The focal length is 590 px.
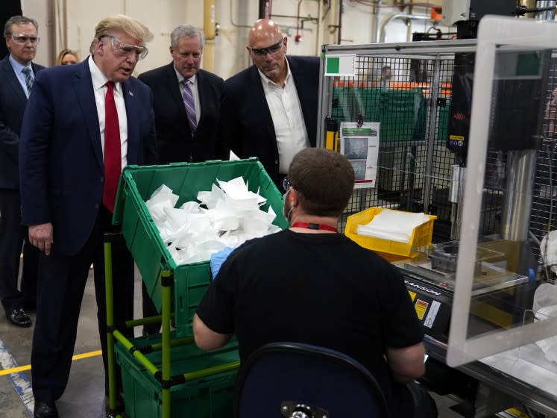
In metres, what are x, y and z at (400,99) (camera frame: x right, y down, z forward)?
(0.51, -0.46, 2.49)

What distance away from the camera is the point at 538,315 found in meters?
1.54

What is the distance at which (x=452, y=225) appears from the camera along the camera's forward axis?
86.8 inches

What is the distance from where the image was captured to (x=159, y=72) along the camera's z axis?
3273 millimetres

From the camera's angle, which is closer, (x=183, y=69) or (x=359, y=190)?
(x=359, y=190)

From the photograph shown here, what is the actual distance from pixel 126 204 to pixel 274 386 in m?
1.02

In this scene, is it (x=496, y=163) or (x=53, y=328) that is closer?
(x=496, y=163)

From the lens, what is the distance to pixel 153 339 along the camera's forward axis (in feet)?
7.73

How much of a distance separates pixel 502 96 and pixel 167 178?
1.30 meters

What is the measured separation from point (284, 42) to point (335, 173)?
1630mm

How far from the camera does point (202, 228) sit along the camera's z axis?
6.56 ft

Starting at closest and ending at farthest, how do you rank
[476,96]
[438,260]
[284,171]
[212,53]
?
[476,96] → [438,260] → [284,171] → [212,53]

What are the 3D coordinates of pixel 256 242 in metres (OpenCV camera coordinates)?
(-0.05, 0.08, 1.46)

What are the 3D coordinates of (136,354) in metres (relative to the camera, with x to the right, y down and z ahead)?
(-0.51, 0.53, 2.14)

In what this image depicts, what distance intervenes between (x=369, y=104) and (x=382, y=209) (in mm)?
483

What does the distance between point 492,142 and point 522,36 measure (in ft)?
0.71

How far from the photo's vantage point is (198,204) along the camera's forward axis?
7.26ft

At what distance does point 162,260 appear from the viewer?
6.03 feet

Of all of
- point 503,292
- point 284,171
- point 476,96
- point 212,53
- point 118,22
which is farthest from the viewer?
point 212,53

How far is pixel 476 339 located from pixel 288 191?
22.3 inches

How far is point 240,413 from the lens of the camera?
1394 millimetres

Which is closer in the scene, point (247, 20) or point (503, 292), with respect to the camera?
point (503, 292)

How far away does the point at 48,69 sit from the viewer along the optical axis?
7.71 feet
